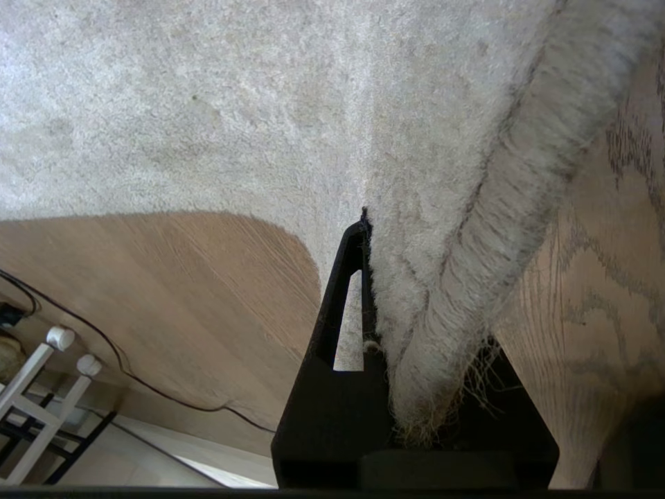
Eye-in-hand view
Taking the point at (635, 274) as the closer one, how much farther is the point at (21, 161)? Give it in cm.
18.2
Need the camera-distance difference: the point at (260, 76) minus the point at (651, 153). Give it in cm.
6.5
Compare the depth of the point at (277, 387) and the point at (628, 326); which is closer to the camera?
point at (628, 326)
